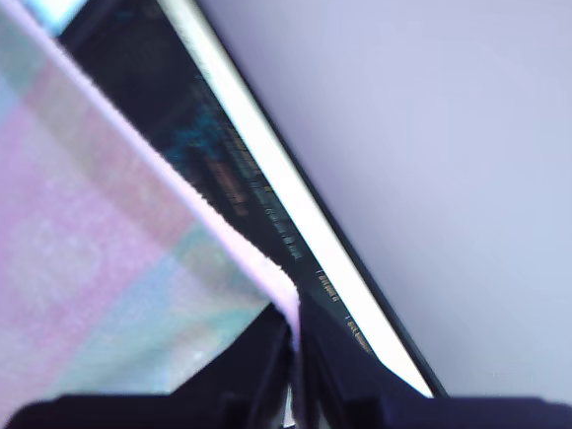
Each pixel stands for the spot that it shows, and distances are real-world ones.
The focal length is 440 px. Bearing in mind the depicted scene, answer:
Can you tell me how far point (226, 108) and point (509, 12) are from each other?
0.221 meters

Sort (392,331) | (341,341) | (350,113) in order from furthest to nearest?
(350,113) → (392,331) → (341,341)

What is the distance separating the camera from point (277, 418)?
10.3 cm

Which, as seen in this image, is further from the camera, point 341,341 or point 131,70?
point 131,70

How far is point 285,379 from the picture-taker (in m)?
0.110

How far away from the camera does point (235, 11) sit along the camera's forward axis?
0.377 m

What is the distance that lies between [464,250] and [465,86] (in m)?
0.122

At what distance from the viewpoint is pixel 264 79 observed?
35.8cm

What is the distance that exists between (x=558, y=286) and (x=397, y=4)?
0.241 metres

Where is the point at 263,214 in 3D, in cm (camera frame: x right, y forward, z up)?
(-1.7, 34.3, 0.0)

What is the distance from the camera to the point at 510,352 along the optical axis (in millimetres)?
327

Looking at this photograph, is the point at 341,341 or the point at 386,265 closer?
the point at 341,341

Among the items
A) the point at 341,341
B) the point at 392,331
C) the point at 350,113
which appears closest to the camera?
the point at 341,341

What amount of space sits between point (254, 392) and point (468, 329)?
29.6 cm

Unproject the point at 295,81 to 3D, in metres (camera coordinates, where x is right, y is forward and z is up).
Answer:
(0.008, 0.365, 0.109)

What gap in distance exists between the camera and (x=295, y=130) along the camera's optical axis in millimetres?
361

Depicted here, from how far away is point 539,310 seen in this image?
320 mm

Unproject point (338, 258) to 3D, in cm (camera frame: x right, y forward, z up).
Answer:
(3.8, 32.1, -3.2)

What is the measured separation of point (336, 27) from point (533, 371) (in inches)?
11.83

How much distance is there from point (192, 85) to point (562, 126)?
27.8 cm

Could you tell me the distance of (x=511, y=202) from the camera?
323 mm

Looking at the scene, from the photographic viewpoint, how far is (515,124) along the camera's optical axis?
0.324 metres

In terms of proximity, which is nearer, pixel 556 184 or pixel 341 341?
pixel 341 341
